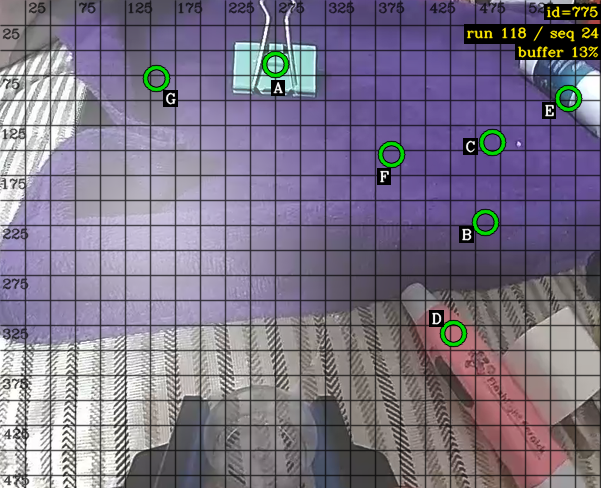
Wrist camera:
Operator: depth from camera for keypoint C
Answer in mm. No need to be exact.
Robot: 225
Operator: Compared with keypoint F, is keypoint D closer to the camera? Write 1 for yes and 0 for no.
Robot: 1
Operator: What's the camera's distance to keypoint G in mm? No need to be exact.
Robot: 224
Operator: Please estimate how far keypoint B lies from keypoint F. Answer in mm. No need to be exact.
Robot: 75
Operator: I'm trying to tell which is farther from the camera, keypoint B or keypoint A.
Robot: keypoint A
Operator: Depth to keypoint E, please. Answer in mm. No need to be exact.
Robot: 257
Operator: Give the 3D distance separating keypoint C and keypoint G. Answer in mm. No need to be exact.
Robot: 173
